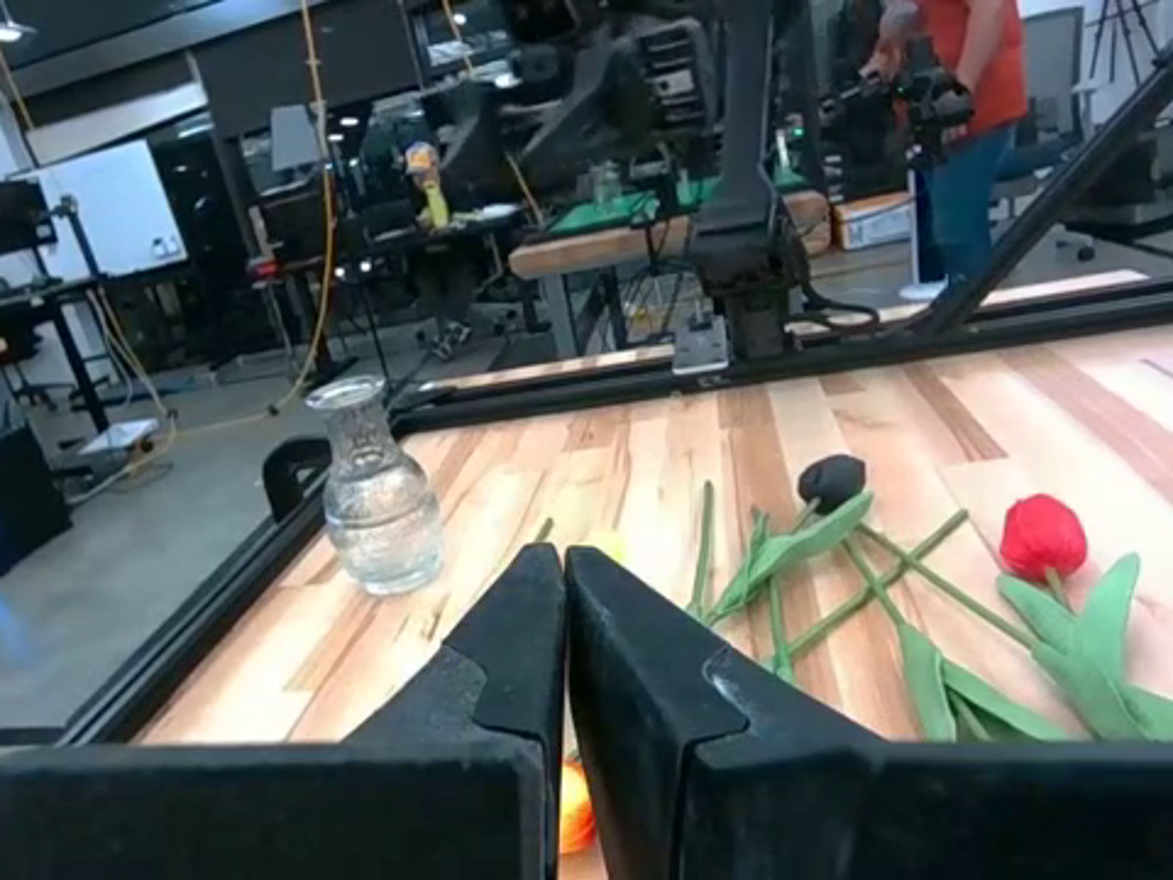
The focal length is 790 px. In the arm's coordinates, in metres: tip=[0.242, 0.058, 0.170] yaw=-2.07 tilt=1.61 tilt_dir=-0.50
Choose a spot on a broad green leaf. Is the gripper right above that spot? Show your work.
Broad green leaf: at (1105, 614)
Spot straight below the gripper: below the image
Gap right in the image ≈ 0.211 m
Gap up in the image ≈ 0.186 m
Image right, in the arm's axes = (cos(yaw), sin(yaw)) = (cos(-2.07), sin(-2.07)) = (-0.479, -0.878)
Image up, in the arm's axes = (-sin(yaw), cos(yaw)) = (0.878, -0.479)
Move = gap right · image right + gap up · image up = 0.211 · (-0.479, -0.878) + 0.186 · (0.878, -0.479) = (0.062, -0.274) m
Goal = tip + move = (0.242, 0.058) + (0.062, -0.274) = (0.304, -0.216) m
Length of the move = √(0.062² + (-0.274)²) = 0.281 m
Lined up (within 0.02 m)? 0.281 ≥ 0.02, so no
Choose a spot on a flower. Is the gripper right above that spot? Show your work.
Flower: at (1042, 539)
Spot straight below the gripper: below the image
Gap right in the image ≈ 0.220 m
Gap up in the image ≈ 0.240 m
Image right, in the arm's axes = (cos(yaw), sin(yaw)) = (cos(-2.07), sin(-2.07)) = (-0.479, -0.878)
Image up, in the arm's axes = (-sin(yaw), cos(yaw)) = (0.878, -0.479)
Move = gap right · image right + gap up · image up = 0.220 · (-0.479, -0.878) + 0.240 · (0.878, -0.479) = (0.105, -0.308) m
Goal = tip + move = (0.242, 0.058) + (0.105, -0.308) = (0.347, -0.250) m
Length of the move = √(0.105² + (-0.308)²) = 0.325 m
Lined up (within 0.02 m)? 0.325 ≥ 0.02, so no
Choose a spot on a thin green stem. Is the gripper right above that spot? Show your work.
Thin green stem: at (998, 622)
Spot straight below the gripper: below the image
Gap right in the image ≈ 0.182 m
Gap up in the image ≈ 0.211 m
Image right, in the arm's axes = (cos(yaw), sin(yaw)) = (cos(-2.07), sin(-2.07)) = (-0.479, -0.878)
Image up, in the arm's axes = (-sin(yaw), cos(yaw)) = (0.878, -0.479)
Move = gap right · image right + gap up · image up = 0.182 · (-0.479, -0.878) + 0.211 · (0.878, -0.479) = (0.098, -0.261) m
Goal = tip + move = (0.242, 0.058) + (0.098, -0.261) = (0.340, -0.203) m
Length of the move = √(0.098² + (-0.261)²) = 0.279 m
Lined up (within 0.02 m)? 0.279 ≥ 0.02, so no
